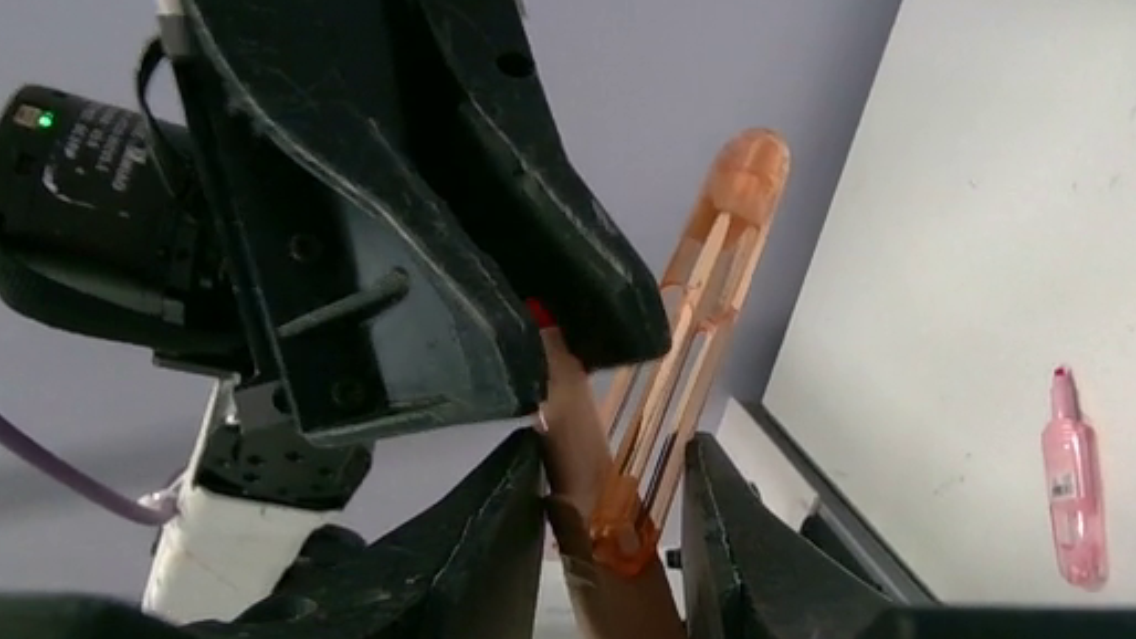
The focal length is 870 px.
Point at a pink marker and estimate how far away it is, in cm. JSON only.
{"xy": [1066, 443], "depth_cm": 46.1}
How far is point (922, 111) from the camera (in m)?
0.66
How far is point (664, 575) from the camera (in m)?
0.08
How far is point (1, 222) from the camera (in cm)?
22.4
